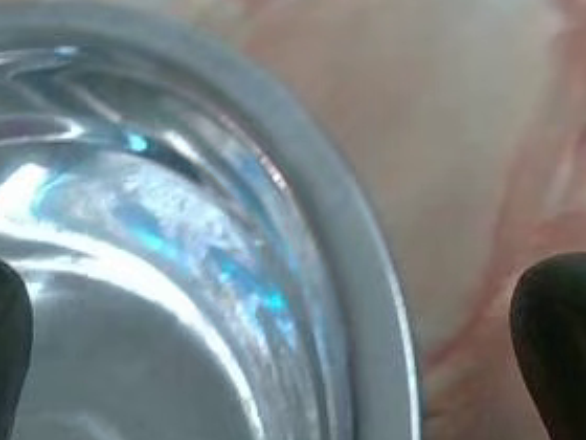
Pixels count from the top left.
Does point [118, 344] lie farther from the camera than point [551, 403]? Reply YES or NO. YES
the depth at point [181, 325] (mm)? 150 mm
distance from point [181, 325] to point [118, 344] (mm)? 14 mm
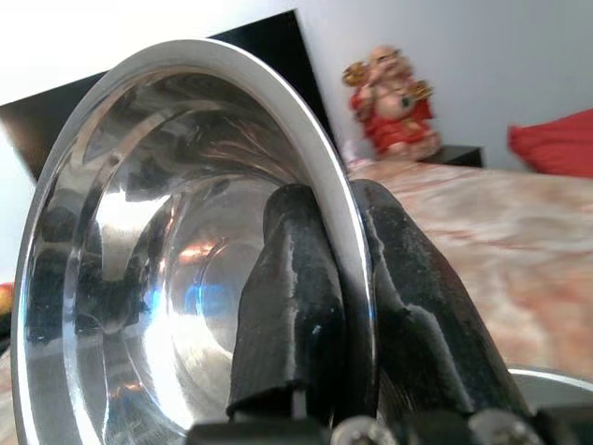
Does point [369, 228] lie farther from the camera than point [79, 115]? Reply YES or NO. NO
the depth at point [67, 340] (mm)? 152 mm
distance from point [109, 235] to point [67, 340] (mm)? 45 mm
